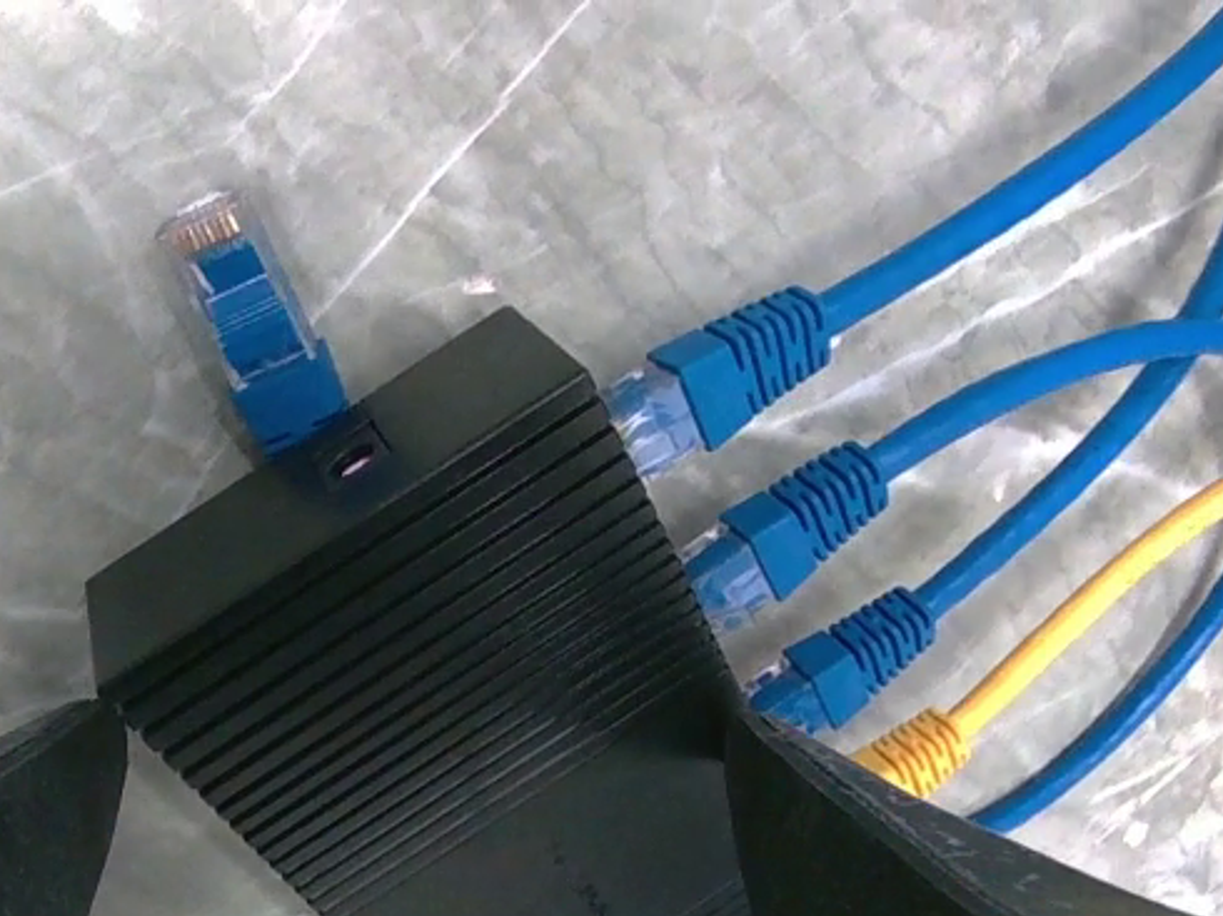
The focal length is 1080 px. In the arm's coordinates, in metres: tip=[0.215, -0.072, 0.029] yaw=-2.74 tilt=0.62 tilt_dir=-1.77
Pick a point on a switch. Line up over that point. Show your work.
Switch: pixel (458, 727)
Where the gripper would land: (419, 732)
Gap right in the image ~ 0.002 m
Gap up in the image ~ 0.005 m
Image right, in the arm's axes = (cos(yaw), sin(yaw)) = (cos(-2.74), sin(-2.74)) = (-0.920, -0.391)
Image up, in the arm's axes = (-sin(yaw), cos(yaw)) = (0.391, -0.920)
Move = gap right * image right + gap up * image up = 0.002 * (-0.920, -0.391) + 0.005 * (0.391, -0.920) = (0.000, -0.005) m
Target = tip + move = (0.215, -0.072) + (0.000, -0.005) = (0.215, -0.077) m
Length of the move = sqrt(0.000**2 + (-0.005)**2) = 0.005 m
Lined up already (within 0.02 m)? 0.005 < 0.02, so yes
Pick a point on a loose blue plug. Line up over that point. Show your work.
Loose blue plug: pixel (238, 313)
Where the gripper would land: (419, 732)
Gap right in the image ~ -0.019 m
Gap up in the image ~ 0.056 m
Image right, in the arm's axes = (cos(yaw), sin(yaw)) = (cos(-2.74), sin(-2.74)) = (-0.920, -0.391)
Image up, in the arm's axes = (-sin(yaw), cos(yaw)) = (0.391, -0.920)
Move = gap right * image right + gap up * image up = -0.019 * (-0.920, -0.391) + 0.056 * (0.391, -0.920) = (0.039, -0.044) m
Target = tip + move = (0.215, -0.072) + (0.039, -0.044) = (0.254, -0.116) m
Length of the move = sqrt(0.039**2 + (-0.044)**2) = 0.059 m
Lined up already (within 0.02 m)? 0.059 >= 0.02, so no
